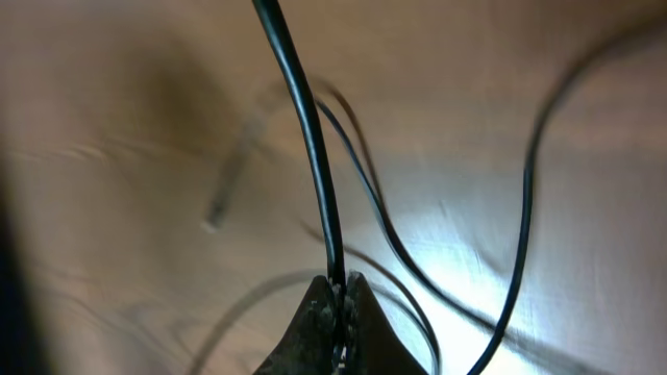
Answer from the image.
Query: Please determine how far apart the point at (52, 102) and the point at (617, 29) are. Answer in m.
Result: 0.61
Query: What's the z-distance of the point at (637, 305) from the camera in m?
Result: 0.18
Query: Which is nearer in depth, the point at (282, 233) or the point at (52, 102)?
Result: point at (282, 233)
Query: From the camera's point of view, is the point at (175, 178) or the point at (214, 34) farther away?
Result: point at (175, 178)
Query: The point at (617, 29) — depth in m?
Result: 0.16
